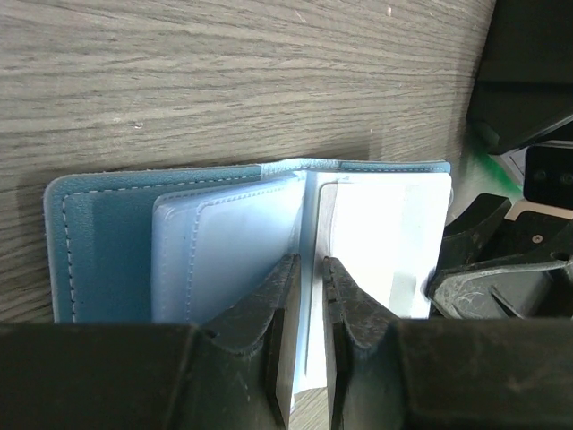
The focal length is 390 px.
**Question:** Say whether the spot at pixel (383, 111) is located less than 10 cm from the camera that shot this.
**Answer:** nope

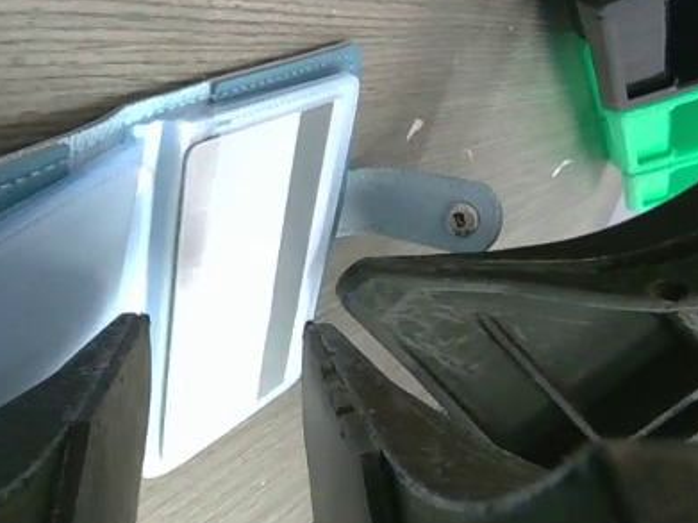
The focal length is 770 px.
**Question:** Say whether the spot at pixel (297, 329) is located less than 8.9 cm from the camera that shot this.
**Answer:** nope

